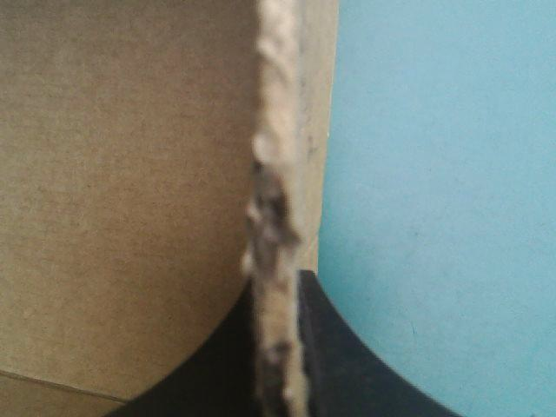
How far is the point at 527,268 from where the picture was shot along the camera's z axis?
0.23 m

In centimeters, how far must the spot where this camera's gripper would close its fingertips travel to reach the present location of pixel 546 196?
18.8

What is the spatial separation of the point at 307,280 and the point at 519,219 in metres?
0.18

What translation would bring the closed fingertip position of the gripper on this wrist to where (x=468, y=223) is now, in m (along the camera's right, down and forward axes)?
(0.104, -0.013, 0.115)

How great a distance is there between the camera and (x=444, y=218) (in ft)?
0.78

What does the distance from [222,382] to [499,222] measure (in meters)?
0.21

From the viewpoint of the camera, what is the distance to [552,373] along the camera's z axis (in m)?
0.23

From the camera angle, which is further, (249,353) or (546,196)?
(546,196)

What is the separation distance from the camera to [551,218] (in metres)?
0.24

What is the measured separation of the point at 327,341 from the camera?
8.3 cm

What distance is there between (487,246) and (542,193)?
0.138 feet

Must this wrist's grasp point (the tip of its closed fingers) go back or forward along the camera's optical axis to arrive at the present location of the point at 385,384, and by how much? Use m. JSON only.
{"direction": "back", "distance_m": 0.054}

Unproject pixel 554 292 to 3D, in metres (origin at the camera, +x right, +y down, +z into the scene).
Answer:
(0.148, 0.056, 0.231)

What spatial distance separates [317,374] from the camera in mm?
72

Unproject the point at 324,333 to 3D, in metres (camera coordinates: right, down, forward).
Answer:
(0.009, 0.029, 0.086)

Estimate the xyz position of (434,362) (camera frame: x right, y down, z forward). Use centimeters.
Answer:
(8.5, 9.4, 23.3)

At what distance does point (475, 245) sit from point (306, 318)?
0.578ft

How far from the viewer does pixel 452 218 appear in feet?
0.78

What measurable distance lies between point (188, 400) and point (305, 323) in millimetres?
34

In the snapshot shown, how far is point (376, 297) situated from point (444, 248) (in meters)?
0.05

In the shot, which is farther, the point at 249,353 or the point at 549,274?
the point at 549,274

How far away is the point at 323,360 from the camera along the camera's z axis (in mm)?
76

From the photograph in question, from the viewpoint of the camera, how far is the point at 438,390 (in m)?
0.23
